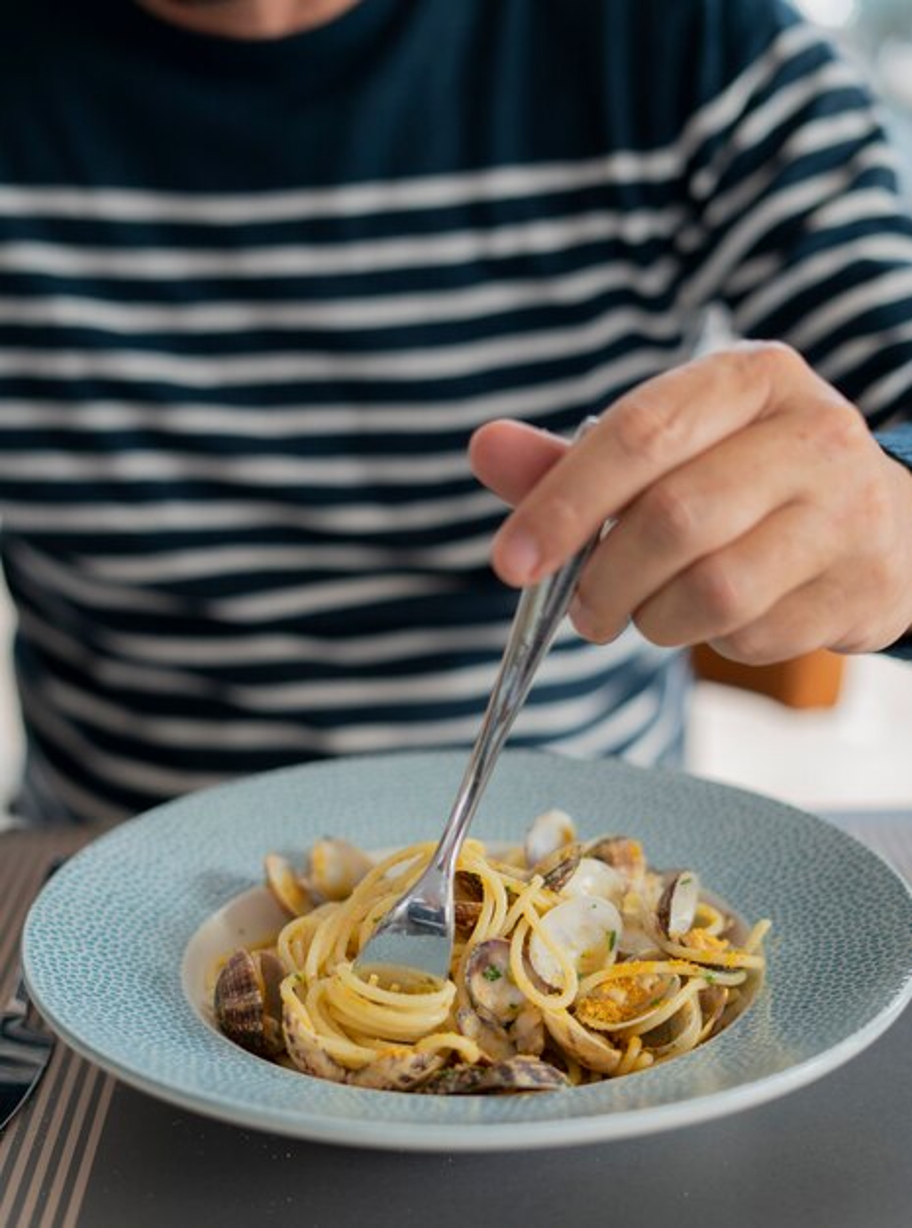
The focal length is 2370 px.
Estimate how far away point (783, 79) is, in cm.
100.9
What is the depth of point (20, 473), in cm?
107.0
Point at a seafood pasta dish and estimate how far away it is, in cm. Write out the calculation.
Location: (512, 968)
Edge pixels: (214, 987), (760, 952)
Span in the image = sqrt((760 - 214)^2 + (987 - 952)^2) = 547 px
Real span ≈ 16.1 cm
Depth = focal length * real span / span in the image = 2370 * 16.1 / 547 = 69.8 cm
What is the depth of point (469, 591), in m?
1.061
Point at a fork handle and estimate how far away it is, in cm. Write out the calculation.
Location: (512, 685)
Edge pixels: (442, 873), (595, 418)
Span in the image = sqrt((595 - 442)^2 + (873 - 418)^2) = 480 px
Real span ≈ 14.3 cm
Depth = focal length * real span / span in the image = 2370 * 14.3 / 480 = 70.6 cm
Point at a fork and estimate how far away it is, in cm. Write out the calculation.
Location: (430, 897)
Edge pixels: (387, 983), (595, 418)
Span in the image = sqrt((595 - 387)^2 + (983 - 418)^2) = 602 px
Real span ≈ 18.2 cm
Depth = focal length * real span / span in the image = 2370 * 18.2 / 602 = 71.7 cm
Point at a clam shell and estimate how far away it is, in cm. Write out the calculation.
Location: (252, 1001)
Edge pixels: (244, 948), (259, 1056)
Span in the image = sqrt((259 - 244)^2 + (1056 - 948)^2) = 109 px
Real span ≈ 3.2 cm
Depth = focal length * real span / span in the image = 2370 * 3.2 / 109 = 69.6 cm
